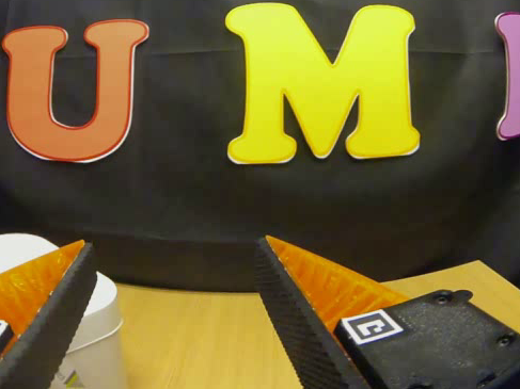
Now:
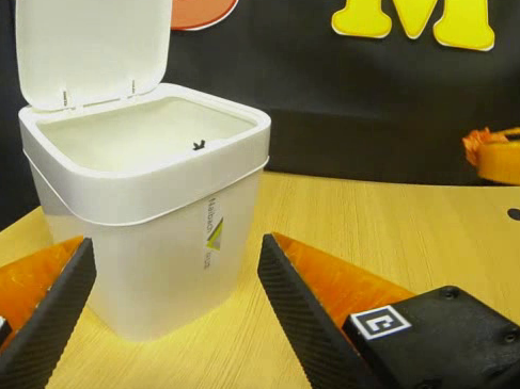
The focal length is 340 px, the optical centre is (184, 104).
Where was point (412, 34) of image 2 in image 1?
[321, 153]
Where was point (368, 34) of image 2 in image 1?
[270, 160]
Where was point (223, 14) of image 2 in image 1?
[113, 146]
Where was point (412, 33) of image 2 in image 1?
[321, 152]
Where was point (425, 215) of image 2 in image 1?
hidden
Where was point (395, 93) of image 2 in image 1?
[307, 216]
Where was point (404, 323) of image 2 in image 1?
on the gripper
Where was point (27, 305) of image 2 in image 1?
on the gripper
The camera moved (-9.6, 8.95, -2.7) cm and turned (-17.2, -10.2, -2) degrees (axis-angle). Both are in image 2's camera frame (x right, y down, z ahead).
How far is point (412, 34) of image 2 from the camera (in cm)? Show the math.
Match in image 1: (321, 153)
Lens distortion: too large to triangulate
Depth ≈ 50.9 cm
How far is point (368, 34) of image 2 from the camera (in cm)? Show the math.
Match in image 1: (270, 160)
Lens distortion: too large to triangulate
Depth ≈ 54.3 cm
